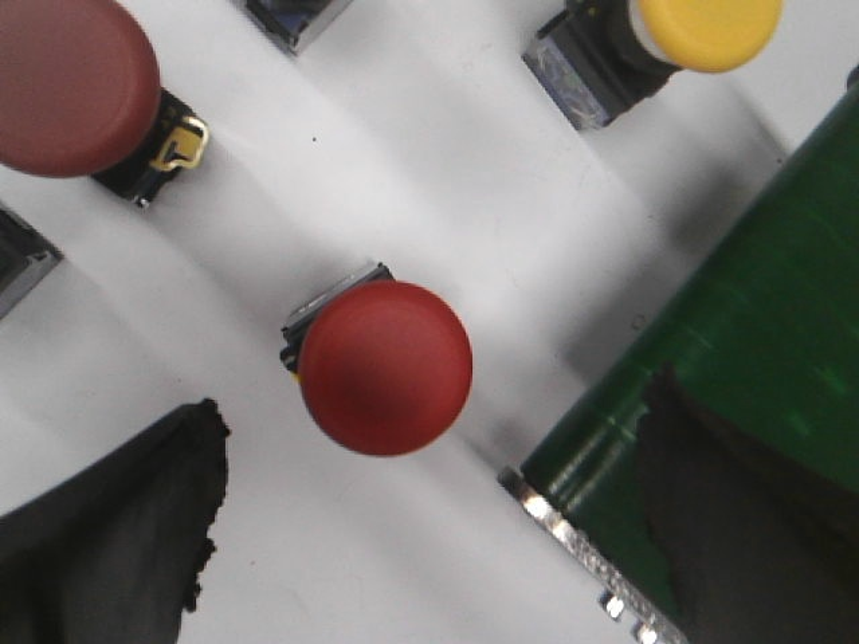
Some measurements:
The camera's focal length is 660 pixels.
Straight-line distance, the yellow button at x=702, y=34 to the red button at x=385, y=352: 4 inches.
